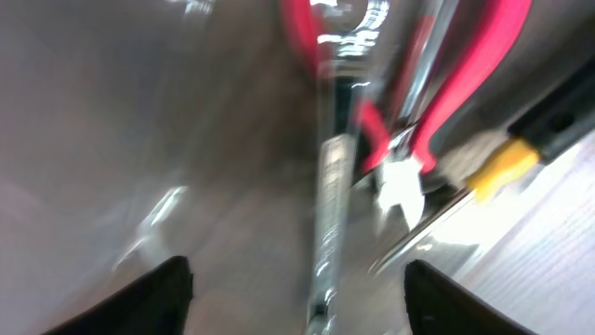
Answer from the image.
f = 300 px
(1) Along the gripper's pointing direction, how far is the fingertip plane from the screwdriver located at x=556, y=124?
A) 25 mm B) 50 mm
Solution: A)
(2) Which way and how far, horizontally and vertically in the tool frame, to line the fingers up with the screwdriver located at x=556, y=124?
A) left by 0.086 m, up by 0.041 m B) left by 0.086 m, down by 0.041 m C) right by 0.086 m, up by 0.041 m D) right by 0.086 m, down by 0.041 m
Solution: C)
